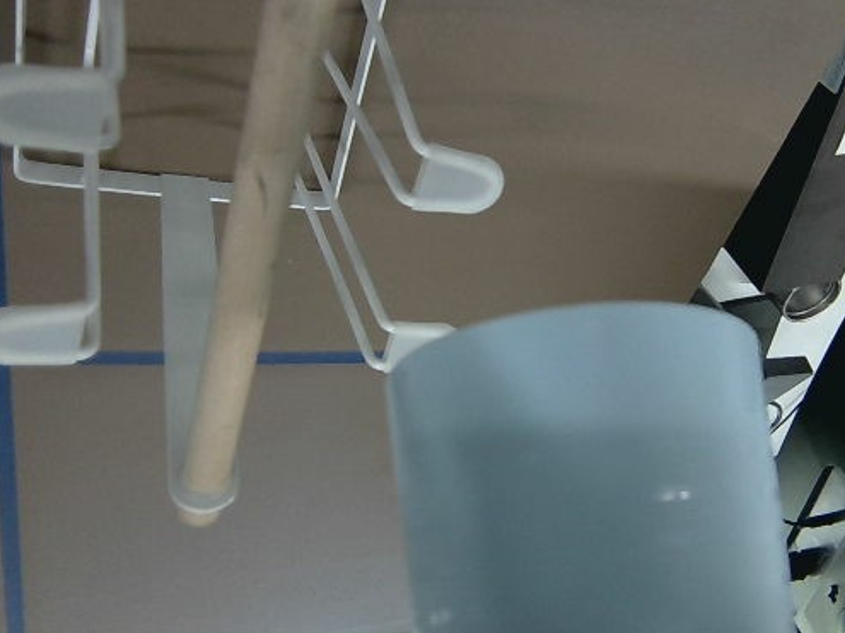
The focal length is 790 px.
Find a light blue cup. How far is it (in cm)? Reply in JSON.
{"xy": [589, 476], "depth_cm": 11.7}
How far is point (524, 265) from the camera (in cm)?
46.8
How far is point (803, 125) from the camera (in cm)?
54.7
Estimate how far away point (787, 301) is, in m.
0.66
